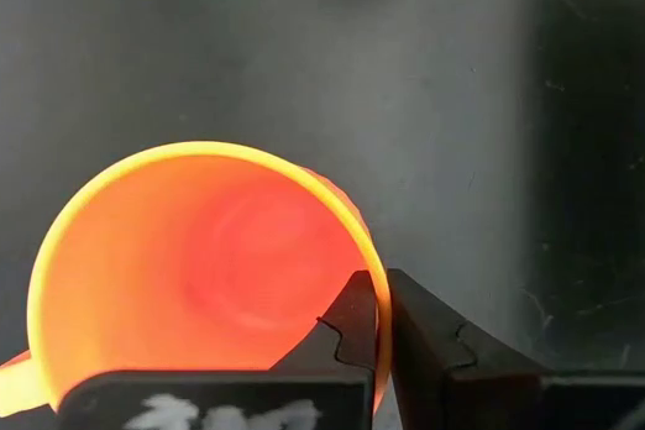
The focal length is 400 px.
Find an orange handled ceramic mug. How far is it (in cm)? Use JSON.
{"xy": [206, 246], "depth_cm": 15.2}
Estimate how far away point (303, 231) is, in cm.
16.1
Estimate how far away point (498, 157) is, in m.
0.251
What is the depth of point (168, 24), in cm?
24.8
